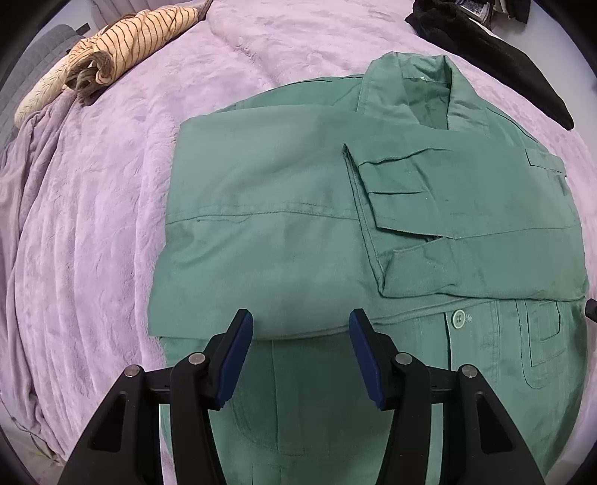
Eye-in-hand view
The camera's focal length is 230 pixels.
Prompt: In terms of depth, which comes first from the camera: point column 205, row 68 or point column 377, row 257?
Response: point column 377, row 257

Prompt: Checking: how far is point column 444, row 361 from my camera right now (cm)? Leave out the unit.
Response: 12.9

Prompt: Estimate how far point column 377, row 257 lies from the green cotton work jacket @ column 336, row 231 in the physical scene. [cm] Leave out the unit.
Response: 3.4

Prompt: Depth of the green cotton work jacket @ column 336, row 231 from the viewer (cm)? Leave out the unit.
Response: 15.7

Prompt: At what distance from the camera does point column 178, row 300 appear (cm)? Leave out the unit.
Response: 14.5

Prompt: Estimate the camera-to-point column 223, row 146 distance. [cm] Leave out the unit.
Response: 17.5

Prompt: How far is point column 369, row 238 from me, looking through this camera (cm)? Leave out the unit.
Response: 15.5

